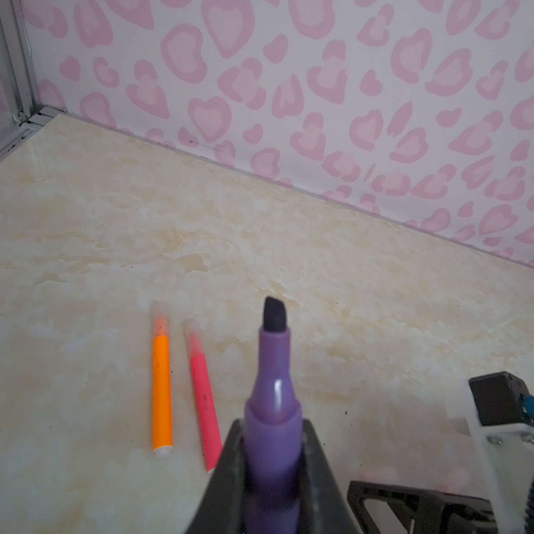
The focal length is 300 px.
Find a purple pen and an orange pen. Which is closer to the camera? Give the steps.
Purple pen: pixel (273, 410), depth ≈ 6.9 cm
Orange pen: pixel (163, 417), depth ≈ 25.5 cm
Comparison: 6.9 < 25.5
Closer: purple pen
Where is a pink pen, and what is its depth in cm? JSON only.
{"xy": [211, 438], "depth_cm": 25.6}
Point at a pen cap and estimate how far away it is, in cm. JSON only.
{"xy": [157, 308], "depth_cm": 32.8}
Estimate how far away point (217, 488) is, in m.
0.061
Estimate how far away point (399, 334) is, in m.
0.416
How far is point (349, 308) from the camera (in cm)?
41.6
